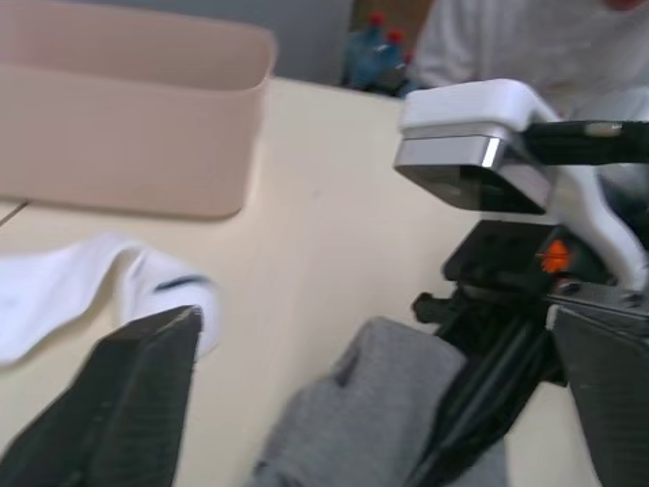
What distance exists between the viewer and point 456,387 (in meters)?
0.17

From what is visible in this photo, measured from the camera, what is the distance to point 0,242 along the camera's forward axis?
330 millimetres

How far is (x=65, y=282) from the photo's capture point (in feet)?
0.99

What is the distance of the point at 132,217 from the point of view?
36.9 centimetres

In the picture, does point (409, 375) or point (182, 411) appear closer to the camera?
point (182, 411)

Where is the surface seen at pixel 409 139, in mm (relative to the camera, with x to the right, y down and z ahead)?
(26, -32, 166)

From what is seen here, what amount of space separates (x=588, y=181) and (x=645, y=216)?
46 millimetres

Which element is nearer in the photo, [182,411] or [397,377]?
[182,411]

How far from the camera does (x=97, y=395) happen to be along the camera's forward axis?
0.214 feet

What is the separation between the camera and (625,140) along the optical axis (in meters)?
0.13

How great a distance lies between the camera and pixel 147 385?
72 mm

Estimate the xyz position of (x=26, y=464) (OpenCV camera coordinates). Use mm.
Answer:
(-33, 24, 57)

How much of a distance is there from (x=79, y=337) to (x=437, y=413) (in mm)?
195

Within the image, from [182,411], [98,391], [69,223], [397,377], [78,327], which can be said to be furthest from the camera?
[69,223]

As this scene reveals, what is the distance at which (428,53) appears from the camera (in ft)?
3.16

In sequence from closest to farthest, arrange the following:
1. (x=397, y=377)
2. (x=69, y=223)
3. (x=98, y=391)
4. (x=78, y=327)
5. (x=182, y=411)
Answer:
(x=98, y=391), (x=182, y=411), (x=397, y=377), (x=78, y=327), (x=69, y=223)

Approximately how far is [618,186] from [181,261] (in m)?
0.24

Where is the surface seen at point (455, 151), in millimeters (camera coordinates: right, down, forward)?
(36, -25, 149)

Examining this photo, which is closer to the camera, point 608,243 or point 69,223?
point 608,243

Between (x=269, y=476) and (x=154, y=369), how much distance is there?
8.5 centimetres

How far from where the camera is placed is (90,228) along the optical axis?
1.156 feet

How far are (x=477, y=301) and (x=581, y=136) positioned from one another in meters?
0.07
